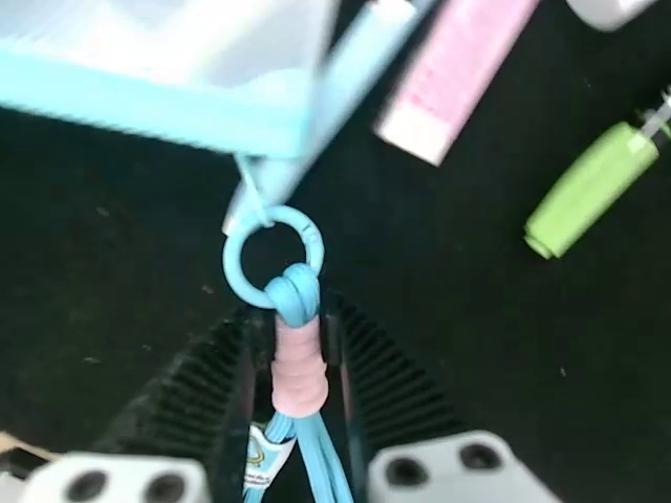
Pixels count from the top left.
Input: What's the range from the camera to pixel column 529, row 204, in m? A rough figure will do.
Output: 0.15 metres
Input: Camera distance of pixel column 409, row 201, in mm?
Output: 146 millimetres
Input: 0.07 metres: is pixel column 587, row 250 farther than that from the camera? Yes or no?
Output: yes
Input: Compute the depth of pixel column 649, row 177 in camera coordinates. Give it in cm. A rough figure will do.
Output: 15 centimetres
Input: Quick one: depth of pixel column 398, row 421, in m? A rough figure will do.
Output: 0.09 metres
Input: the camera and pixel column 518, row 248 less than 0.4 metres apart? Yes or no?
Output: yes
